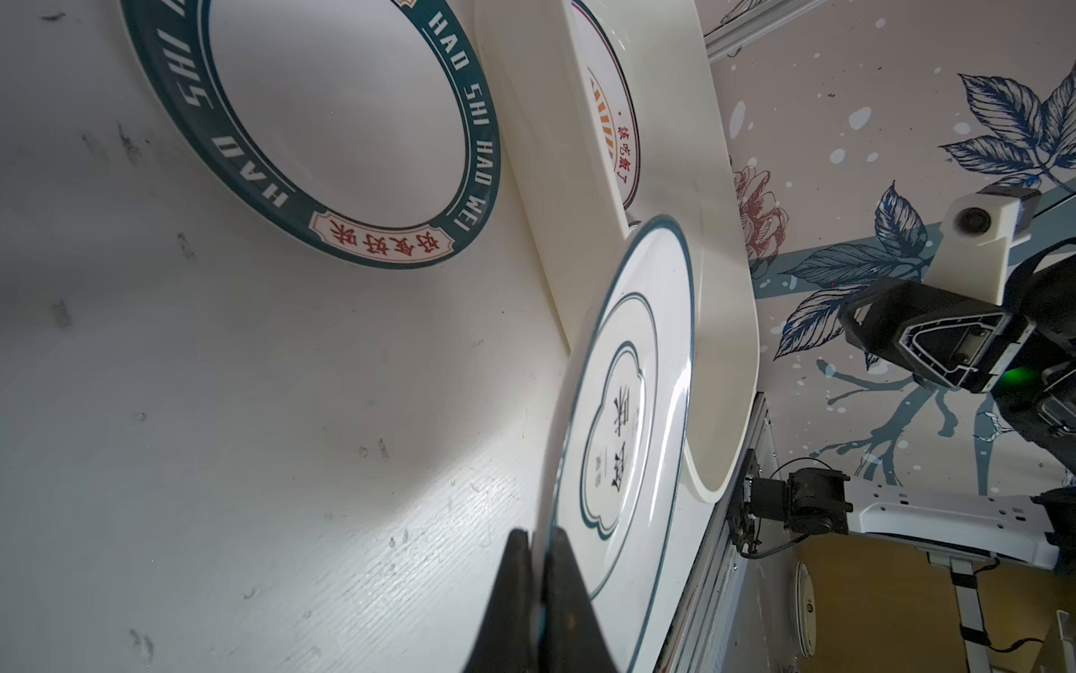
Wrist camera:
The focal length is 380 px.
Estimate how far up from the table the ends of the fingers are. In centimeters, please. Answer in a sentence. I'd estimate 12.7 centimeters.
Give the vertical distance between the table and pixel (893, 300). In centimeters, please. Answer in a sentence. It's 21.9 centimeters up.
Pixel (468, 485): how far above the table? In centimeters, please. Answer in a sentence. It's 0.0 centimeters up.
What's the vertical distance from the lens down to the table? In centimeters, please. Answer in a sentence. The camera is at 19.4 centimeters.
